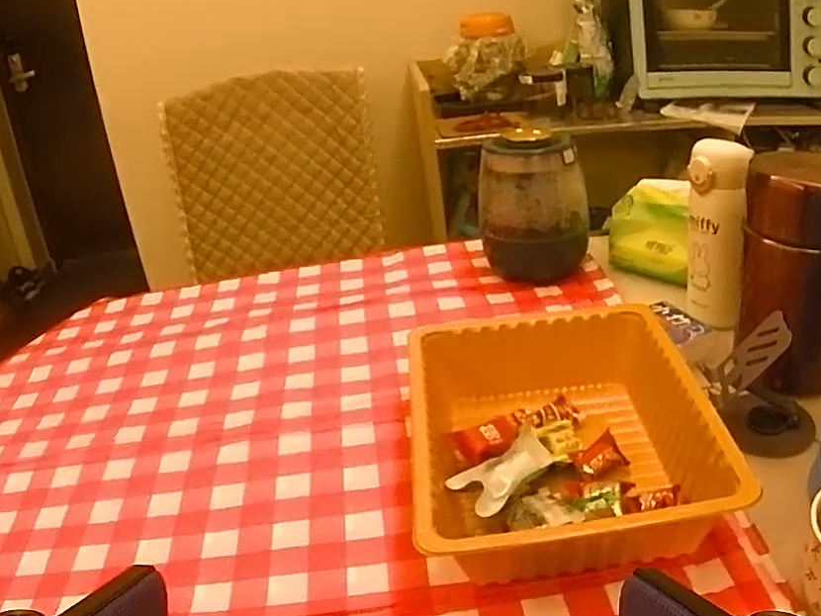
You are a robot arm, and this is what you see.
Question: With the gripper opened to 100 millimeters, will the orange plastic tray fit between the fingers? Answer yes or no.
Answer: no

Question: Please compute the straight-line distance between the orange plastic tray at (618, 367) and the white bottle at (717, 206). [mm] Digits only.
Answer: 186

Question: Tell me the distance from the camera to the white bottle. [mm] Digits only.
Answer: 633

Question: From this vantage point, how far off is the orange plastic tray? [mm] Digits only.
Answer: 634

